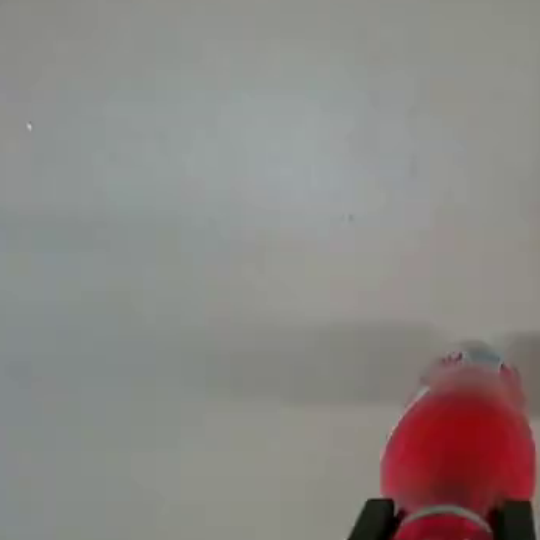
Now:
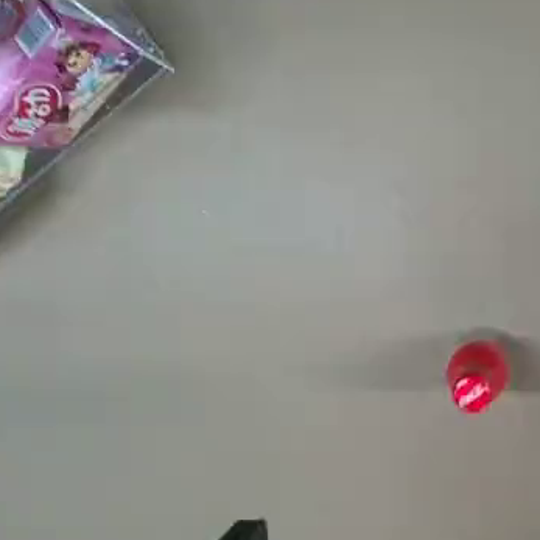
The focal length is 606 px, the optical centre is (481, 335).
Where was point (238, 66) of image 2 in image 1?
out of view
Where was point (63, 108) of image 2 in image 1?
out of view
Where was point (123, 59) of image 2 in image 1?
out of view
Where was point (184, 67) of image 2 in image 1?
out of view
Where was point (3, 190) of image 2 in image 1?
out of view
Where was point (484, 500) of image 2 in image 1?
out of view
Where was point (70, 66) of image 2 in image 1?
out of view
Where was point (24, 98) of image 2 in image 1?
out of view
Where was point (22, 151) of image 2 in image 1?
out of view
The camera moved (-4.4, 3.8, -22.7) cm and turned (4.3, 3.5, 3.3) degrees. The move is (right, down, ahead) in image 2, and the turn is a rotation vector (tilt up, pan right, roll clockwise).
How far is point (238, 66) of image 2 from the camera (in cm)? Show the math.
Match in image 1: out of view, so can't triangulate
Depth by eye ≈ 57.7 cm
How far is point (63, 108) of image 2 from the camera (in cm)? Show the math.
Match in image 1: out of view, so can't triangulate
Depth by eye ≈ 53.7 cm
